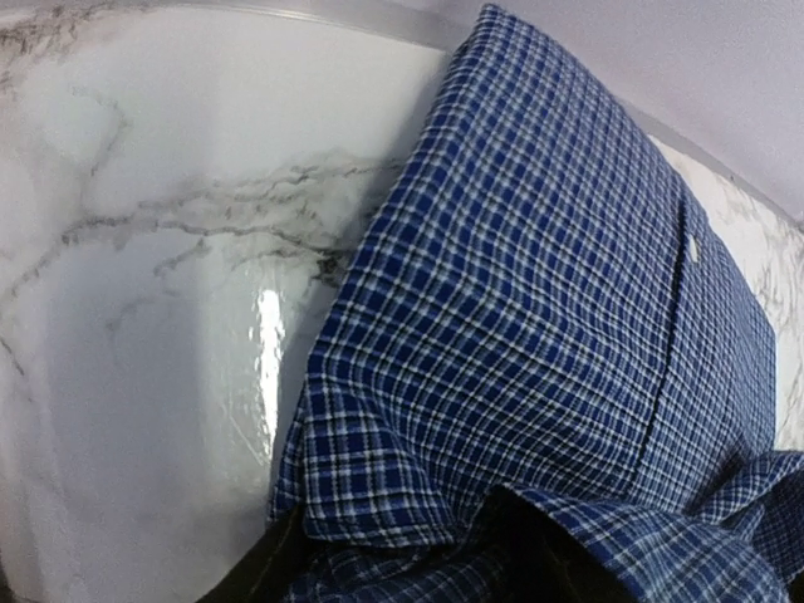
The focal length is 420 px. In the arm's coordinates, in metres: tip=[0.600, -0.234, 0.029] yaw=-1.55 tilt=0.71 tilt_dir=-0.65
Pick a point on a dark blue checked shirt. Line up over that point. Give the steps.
Dark blue checked shirt: at (545, 336)
Going straight down, the gripper lands at: (413, 530)
Offset right in the picture ~ 0.040 m
Offset up in the picture ~ 0.047 m
Picture right, in the arm's axes = (cos(yaw), sin(yaw)) = (cos(-1.55), sin(-1.55)) = (0.021, -1.000)
Picture up, in the arm's axes = (-sin(yaw), cos(yaw)) = (1.000, 0.021)
Move = offset right * picture right + offset up * picture up = 0.040 * (0.021, -1.000) + 0.047 * (1.000, 0.021) = (0.048, -0.039) m
Target = tip + move = (0.600, -0.234) + (0.048, -0.039) = (0.648, -0.273) m
Length of the move = sqrt(0.048**2 + (-0.039)**2) = 0.062 m
Lined up before the move (within 0.02 m)? 0.062 >= 0.02, so no
